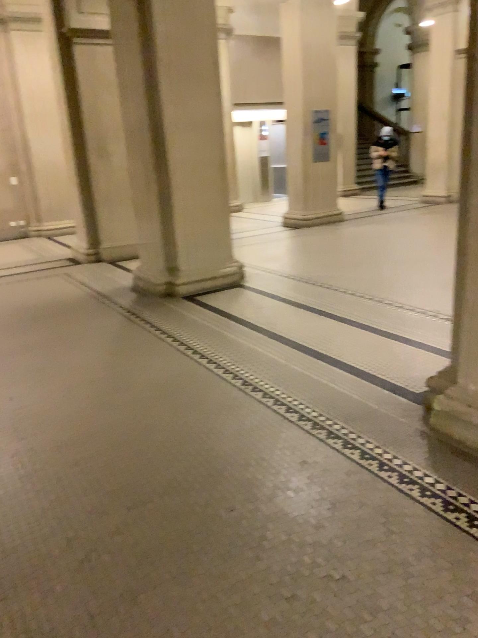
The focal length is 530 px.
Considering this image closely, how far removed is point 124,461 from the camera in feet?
9.04

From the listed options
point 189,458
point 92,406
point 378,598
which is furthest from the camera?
point 92,406

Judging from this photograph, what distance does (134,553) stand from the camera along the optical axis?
6.93 feet

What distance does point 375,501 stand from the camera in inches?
91.6

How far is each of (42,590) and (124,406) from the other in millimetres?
1476

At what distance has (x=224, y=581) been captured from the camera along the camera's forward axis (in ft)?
6.40

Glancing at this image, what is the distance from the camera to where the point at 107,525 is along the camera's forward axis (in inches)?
89.7

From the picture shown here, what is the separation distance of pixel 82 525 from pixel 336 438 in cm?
134

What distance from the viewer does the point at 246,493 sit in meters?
2.44

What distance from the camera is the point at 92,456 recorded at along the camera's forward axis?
111 inches

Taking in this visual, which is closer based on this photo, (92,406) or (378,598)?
(378,598)

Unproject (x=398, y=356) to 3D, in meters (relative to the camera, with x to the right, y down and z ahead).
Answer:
(1.15, 0.32, 3.82)

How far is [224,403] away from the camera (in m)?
3.33

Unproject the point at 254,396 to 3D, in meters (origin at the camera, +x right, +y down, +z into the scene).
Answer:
(0.10, 0.54, 3.40)

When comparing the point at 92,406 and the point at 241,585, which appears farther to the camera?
the point at 92,406

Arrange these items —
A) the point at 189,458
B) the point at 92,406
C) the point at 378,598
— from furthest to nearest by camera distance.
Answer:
the point at 92,406
the point at 189,458
the point at 378,598

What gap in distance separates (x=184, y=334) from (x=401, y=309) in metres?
1.95

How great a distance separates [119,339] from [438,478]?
2.95 m

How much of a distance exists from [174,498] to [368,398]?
55.2 inches

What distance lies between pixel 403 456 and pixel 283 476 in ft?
2.00

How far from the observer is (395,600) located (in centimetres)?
182

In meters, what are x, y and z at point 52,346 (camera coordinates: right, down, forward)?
(-1.57, 0.29, 4.50)
